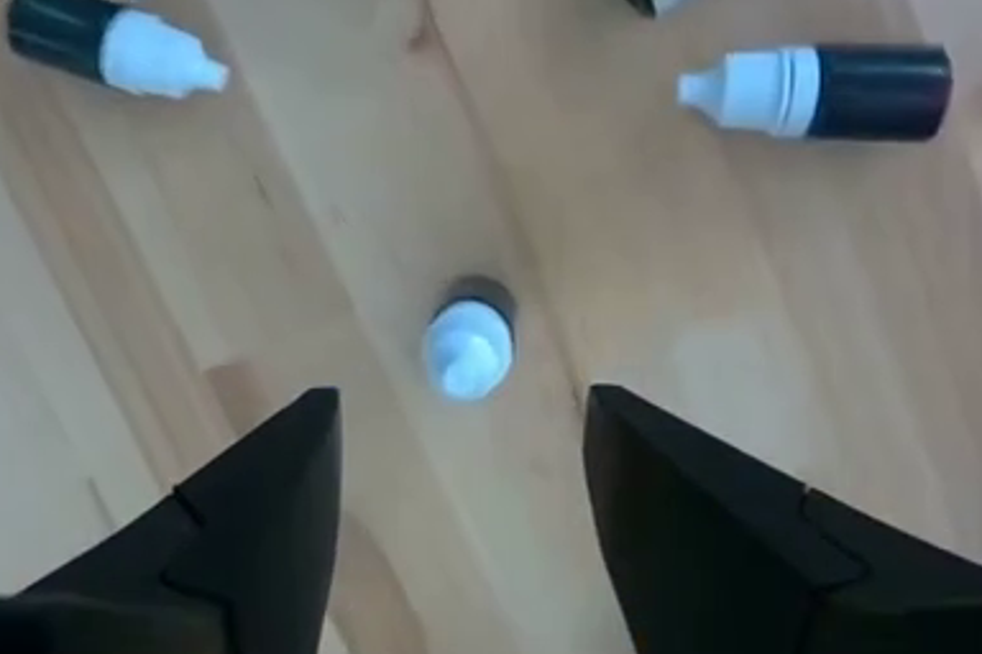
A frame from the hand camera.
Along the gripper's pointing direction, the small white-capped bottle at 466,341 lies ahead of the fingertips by 48 mm.
